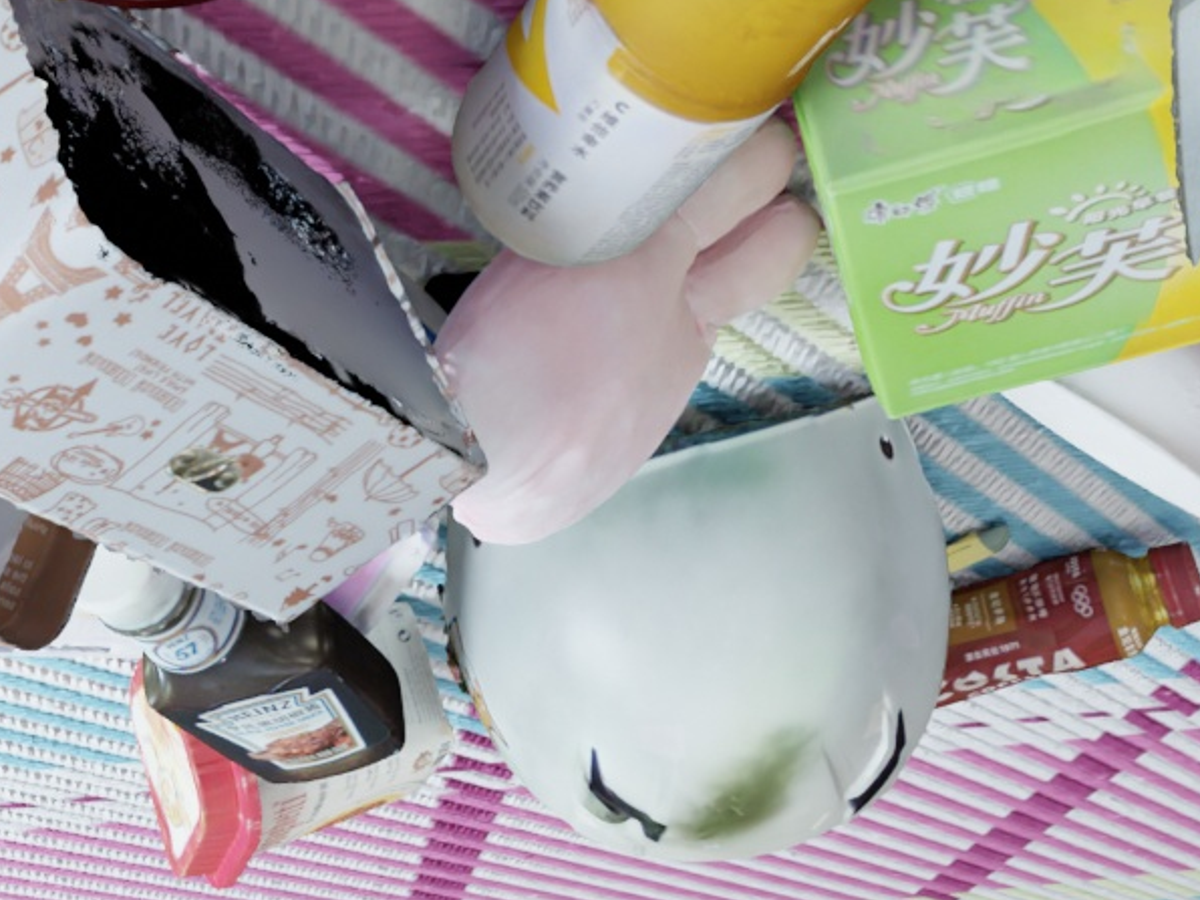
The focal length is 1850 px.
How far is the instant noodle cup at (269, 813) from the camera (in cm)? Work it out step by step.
Edge pixels: (146, 781), (442, 705)
Physical size ≈ 14.2 cm
Apparent size = √((442 - 146)² + (781 - 705)²) = 306 px
Distance from the camera = focal length · physical size / apparent size = 1850 · 14.2 / 306 = 85.8 cm
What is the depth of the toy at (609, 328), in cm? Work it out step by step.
Edge pixels: (780, 120), (455, 518)
Physical size ≈ 16.5 cm
Apparent size = √((780 - 455)² + (518 - 120)²) = 514 px
Distance from the camera = focal length · physical size / apparent size = 1850 · 16.5 / 514 = 59.4 cm
